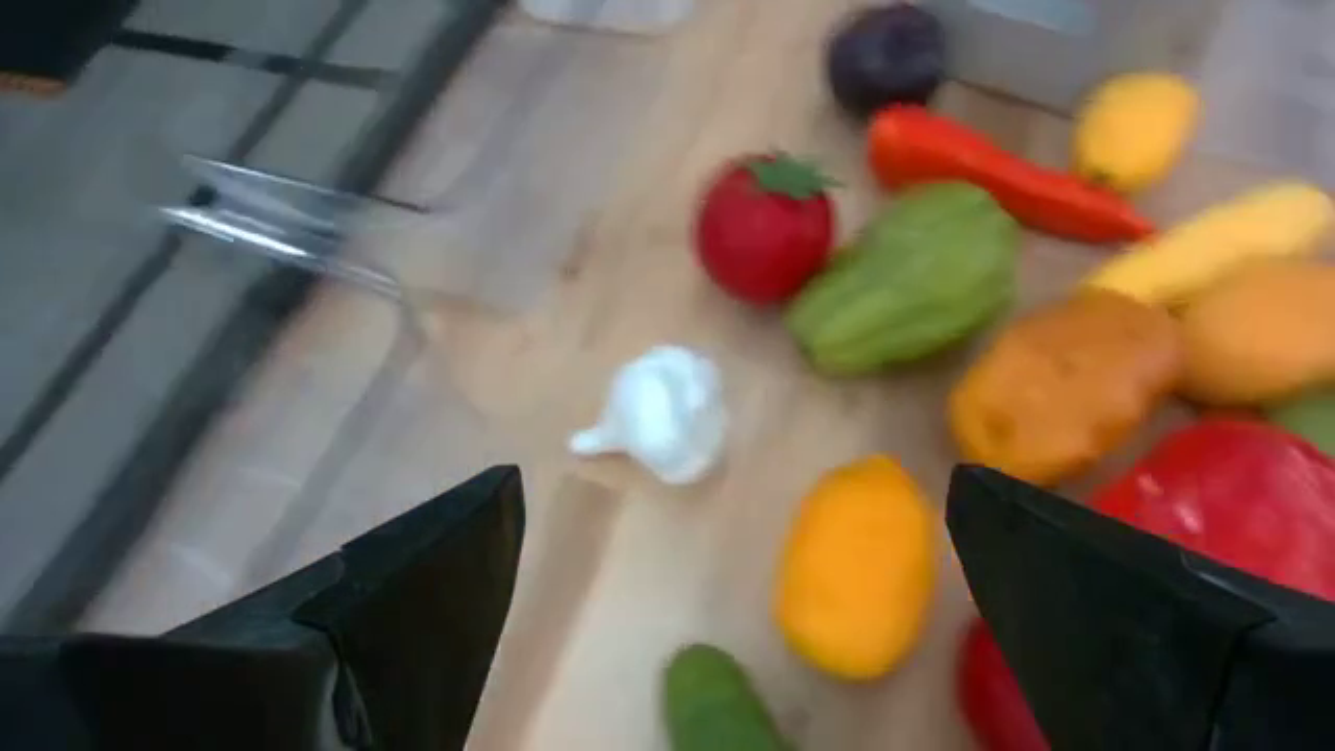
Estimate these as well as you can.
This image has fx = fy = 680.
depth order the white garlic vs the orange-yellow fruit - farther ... The white garlic.
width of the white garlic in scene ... 0.051 meters.
